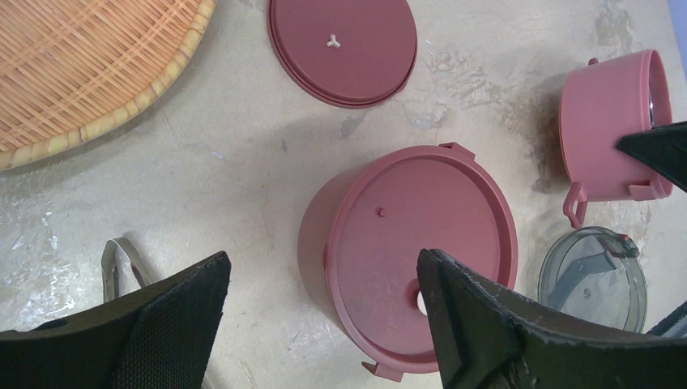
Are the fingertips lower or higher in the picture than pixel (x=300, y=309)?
higher
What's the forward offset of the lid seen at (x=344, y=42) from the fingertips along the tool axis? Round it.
roughly 22 centimeters
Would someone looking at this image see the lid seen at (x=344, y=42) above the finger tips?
yes
